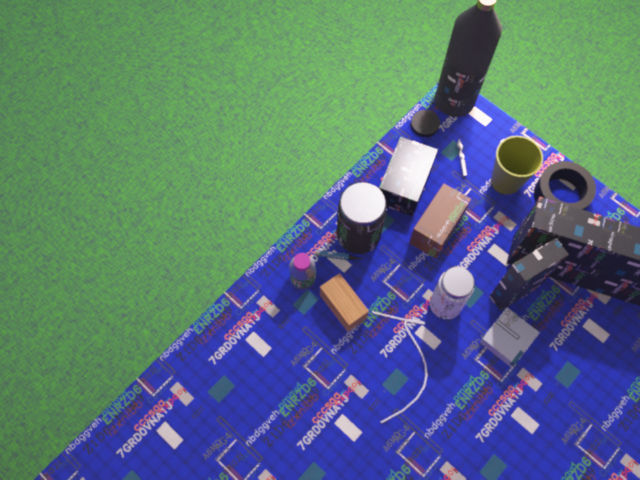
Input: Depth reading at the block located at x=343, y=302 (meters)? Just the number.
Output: 1.28
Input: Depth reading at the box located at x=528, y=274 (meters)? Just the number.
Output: 1.17
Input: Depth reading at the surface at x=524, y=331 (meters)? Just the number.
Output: 1.28
